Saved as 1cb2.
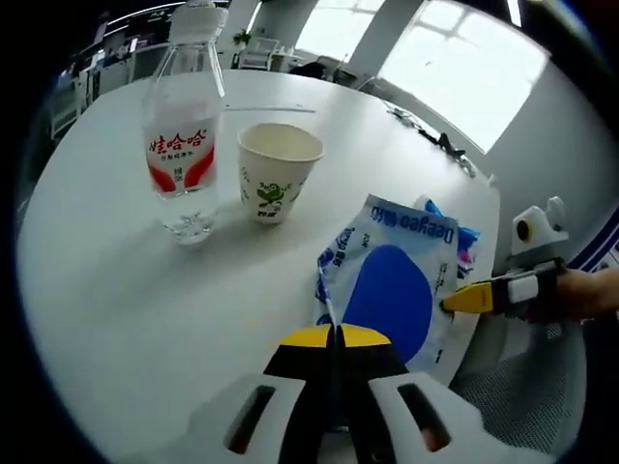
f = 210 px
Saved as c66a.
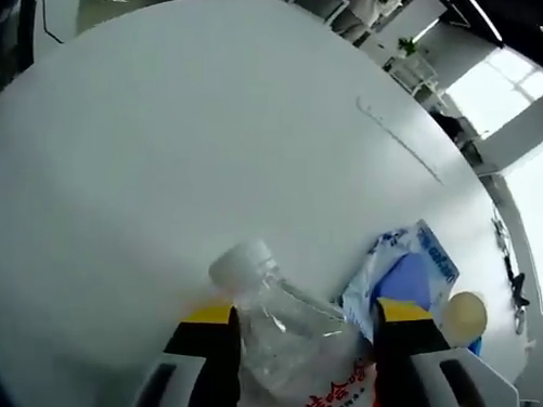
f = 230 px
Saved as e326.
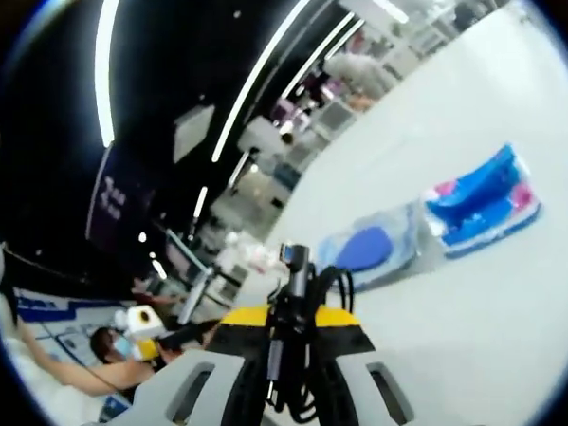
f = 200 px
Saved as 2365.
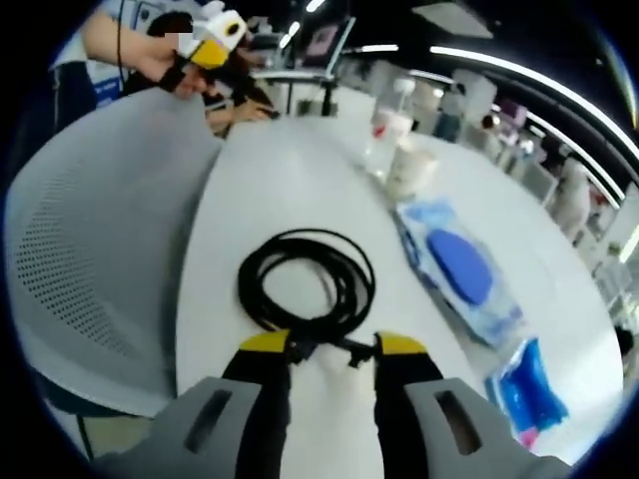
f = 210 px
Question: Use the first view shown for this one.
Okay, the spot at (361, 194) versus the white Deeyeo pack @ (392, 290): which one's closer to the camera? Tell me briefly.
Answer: The white Deeyeo pack @ (392, 290) is closest.

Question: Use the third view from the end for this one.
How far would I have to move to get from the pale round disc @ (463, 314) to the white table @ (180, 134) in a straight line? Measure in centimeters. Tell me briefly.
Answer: roughly 37.0 centimetres

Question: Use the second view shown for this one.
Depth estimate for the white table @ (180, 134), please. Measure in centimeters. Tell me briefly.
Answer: Around 17.3 centimetres.

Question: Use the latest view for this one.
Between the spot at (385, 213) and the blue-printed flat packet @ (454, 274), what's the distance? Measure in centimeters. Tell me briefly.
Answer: Around 12.1 centimetres.

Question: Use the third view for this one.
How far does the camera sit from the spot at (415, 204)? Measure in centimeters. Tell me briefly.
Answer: About 22.4 centimetres from the camera.

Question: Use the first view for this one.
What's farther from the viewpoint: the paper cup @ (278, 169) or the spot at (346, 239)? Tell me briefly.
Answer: My answer is the spot at (346, 239).

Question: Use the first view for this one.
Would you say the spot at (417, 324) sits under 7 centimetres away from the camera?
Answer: No.

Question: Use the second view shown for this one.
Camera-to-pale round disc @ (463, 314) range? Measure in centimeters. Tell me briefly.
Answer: Close to 18.7 centimetres.

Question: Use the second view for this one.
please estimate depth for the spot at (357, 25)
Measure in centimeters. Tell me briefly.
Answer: About 176.6 centimetres.

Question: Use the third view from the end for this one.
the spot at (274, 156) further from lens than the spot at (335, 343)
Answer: Yes.

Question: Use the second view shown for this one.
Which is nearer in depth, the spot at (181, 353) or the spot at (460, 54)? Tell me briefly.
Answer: The closer one is the spot at (181, 353).

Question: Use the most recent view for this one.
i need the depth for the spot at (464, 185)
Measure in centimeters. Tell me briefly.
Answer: 44.1 centimetres or so.

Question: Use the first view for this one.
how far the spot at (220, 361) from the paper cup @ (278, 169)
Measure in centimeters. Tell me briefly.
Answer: They're about 14.4 centimetres apart.

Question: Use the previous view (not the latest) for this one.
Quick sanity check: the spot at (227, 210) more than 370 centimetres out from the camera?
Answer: Yes.

